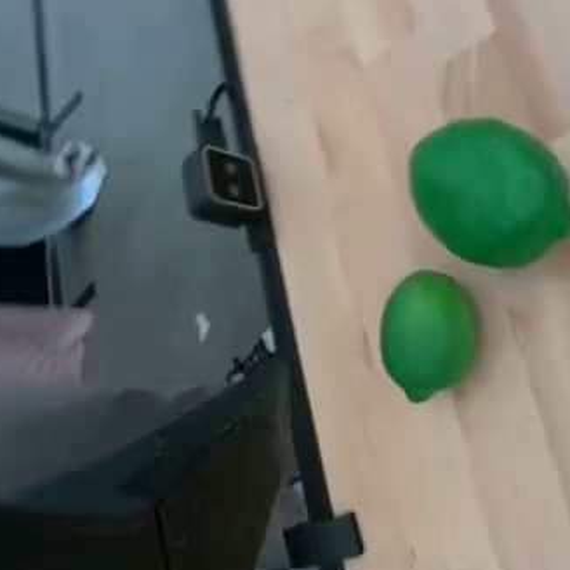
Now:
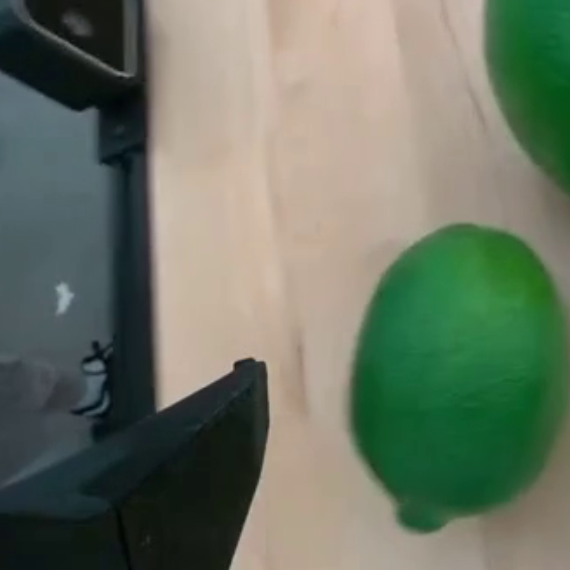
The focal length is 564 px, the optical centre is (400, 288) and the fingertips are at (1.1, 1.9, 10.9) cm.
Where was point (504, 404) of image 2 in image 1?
[436, 347]
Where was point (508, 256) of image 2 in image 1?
[432, 287]
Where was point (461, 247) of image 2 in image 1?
[414, 284]
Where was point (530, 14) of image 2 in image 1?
[422, 187]
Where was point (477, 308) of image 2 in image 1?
[420, 311]
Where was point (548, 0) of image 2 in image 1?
[427, 181]
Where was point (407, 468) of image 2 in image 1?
[403, 374]
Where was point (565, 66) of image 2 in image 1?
[437, 207]
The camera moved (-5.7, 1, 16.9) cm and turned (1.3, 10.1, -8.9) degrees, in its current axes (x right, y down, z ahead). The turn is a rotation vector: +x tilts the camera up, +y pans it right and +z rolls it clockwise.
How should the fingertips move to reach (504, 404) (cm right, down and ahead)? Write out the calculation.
Same point in image 1: (436, 347)
Lens distortion: small
With the camera's turn undone = (436, 347) rotated by (-1.3, -10.1, 8.9) degrees = (326, 357)
Disparity in x = 326 - 504 = -178 px
Pixels from centre = 326 - 400 = -74 px
Depth = (focal length * move right - pixels from centre * move ahead) / disparity = (564 * (-5.7) - (-74) * 16.9) / (-178) = (-3214.8 - (-1250.6)) / (-178) = -1964.2 / (-178) = 11.0 cm
Right of the camera = (x - centre x) * depth / focal length = (504 - 400) * 11.0 / 564 = 2.0 cm
Down from the camera = (y - centre y) * depth / focal length = (404 - 288) * 11.0 / 564 = 2.3 cm
Offset = (right, down, depth) - fingertips = (2.0, 2.3, 11.0) - (1.1, 1.9, 10.9) = (0.9, 0.4, 0.1) cm
Would the fingertips close on that exact spot? yes
